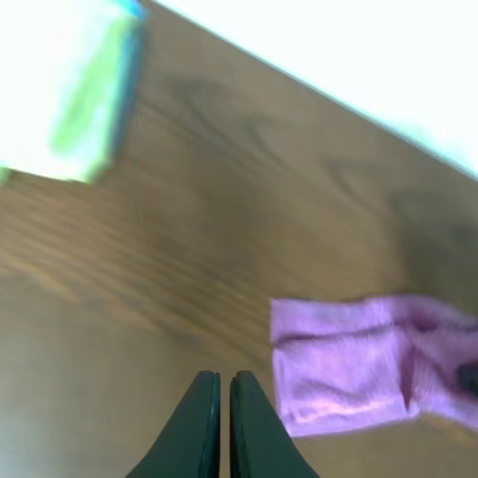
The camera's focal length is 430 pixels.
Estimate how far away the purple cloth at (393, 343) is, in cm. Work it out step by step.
Real span ≈ 13.0 cm
Endpoints: (392, 296), (395, 421)
Apparent span = √((395 − 392)² + (421 − 296)²) = 125 px
Distance from the camera = focal length × real span ÷ apparent span = 430 × 13.0 ÷ 125 = 44.7 cm
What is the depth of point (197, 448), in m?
0.062
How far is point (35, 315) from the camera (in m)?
0.349
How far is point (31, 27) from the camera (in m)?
0.328
